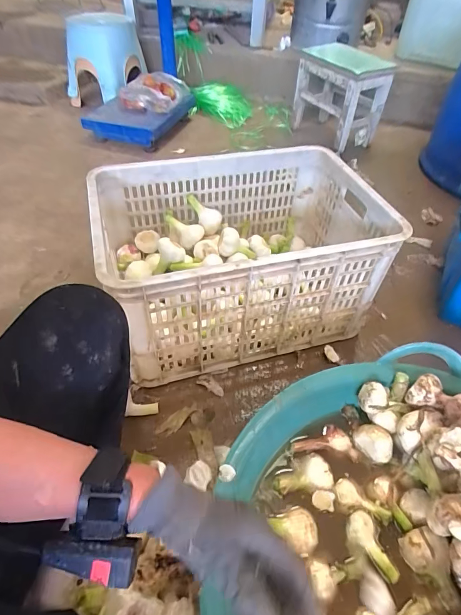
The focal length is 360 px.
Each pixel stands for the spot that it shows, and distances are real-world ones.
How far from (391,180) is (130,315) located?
50.22 inches

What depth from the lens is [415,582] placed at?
0.441 meters

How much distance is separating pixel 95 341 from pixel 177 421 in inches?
14.32

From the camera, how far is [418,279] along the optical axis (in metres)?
0.984

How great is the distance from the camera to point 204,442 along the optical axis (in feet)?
2.126

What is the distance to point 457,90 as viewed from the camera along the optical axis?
121.9 centimetres

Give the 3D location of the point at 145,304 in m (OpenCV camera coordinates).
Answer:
(-0.126, -0.005, 0.541)

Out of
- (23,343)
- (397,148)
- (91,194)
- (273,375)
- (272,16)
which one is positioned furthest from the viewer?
(272,16)

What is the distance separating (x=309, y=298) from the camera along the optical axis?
0.672 meters

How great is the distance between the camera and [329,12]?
1443 mm

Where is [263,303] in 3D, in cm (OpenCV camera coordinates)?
(5.8, -0.7, 64.0)

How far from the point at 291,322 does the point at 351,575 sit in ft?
1.322

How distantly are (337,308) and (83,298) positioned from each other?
0.509m

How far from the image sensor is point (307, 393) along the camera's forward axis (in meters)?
0.541

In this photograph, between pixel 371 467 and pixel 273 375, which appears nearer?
pixel 371 467

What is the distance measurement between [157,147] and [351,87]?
0.734m

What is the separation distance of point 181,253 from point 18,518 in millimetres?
544

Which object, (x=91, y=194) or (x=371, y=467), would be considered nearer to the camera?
(x=371, y=467)

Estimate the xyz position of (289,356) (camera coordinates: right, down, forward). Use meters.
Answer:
(0.128, 0.106, 0.786)

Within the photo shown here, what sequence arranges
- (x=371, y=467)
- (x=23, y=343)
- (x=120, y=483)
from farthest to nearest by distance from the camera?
(x=371, y=467)
(x=23, y=343)
(x=120, y=483)

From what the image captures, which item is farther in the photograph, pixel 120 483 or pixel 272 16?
pixel 272 16

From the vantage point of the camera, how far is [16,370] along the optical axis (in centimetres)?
32.6

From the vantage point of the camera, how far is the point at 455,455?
0.440m
